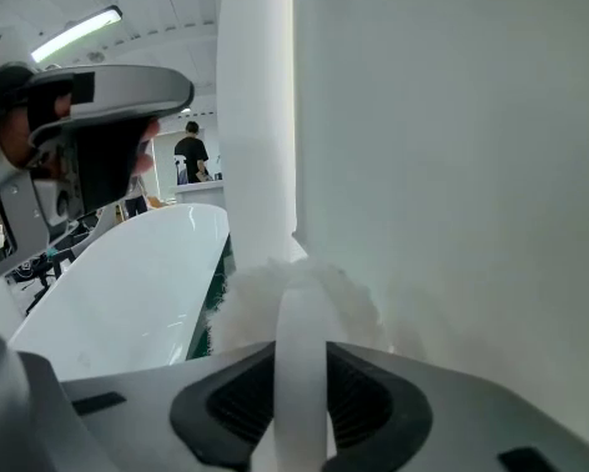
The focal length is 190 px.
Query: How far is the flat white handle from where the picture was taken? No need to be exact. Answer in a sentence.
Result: The picture puts the flat white handle at a depth of 3 inches.
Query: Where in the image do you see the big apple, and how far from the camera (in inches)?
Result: I'd need a view that shows the big apple, and this one doesn't.
